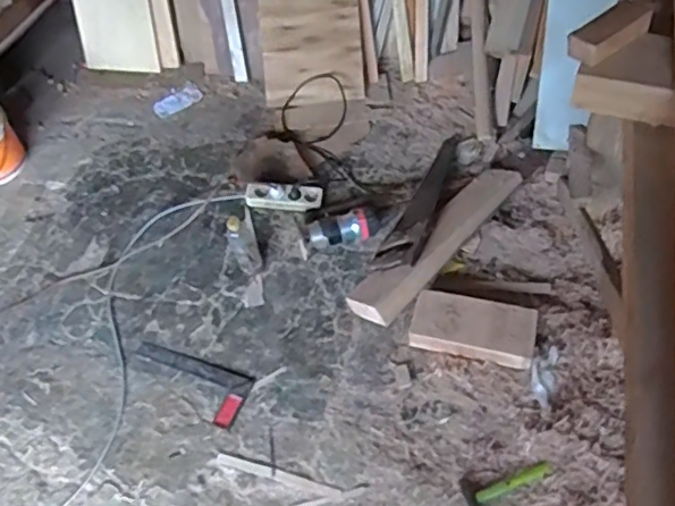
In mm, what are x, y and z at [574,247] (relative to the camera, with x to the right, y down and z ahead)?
(561, -12, 1522)

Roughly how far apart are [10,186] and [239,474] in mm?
1146

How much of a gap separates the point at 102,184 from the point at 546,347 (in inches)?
50.32

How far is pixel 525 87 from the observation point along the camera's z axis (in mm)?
1766

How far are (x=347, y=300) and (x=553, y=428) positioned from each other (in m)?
0.52

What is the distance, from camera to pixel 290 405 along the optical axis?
1403 mm

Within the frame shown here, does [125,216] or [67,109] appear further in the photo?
[67,109]

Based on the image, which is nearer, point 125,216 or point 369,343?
point 369,343

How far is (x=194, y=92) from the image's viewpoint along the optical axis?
204.6 centimetres

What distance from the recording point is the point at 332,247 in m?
1.60

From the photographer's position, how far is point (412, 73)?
197.4 centimetres

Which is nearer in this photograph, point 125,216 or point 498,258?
point 498,258

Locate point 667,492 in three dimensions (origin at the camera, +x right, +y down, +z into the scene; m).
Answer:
(0.299, 0.217, 0.582)

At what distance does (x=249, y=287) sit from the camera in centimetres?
158.9

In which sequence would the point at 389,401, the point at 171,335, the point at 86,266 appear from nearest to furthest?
the point at 389,401 < the point at 171,335 < the point at 86,266

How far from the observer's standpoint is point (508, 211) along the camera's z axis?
162.3 centimetres

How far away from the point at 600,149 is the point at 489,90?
1.637 feet

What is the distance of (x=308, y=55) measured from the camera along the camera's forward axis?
1.93 meters

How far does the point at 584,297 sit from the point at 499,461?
41.0cm

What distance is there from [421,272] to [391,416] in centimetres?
32.2

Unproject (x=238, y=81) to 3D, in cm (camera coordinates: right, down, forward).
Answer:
(-31.1, -54.2, 204.4)

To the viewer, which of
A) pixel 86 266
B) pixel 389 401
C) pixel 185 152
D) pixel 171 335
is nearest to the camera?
pixel 389 401

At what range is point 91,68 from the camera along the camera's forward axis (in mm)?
2171
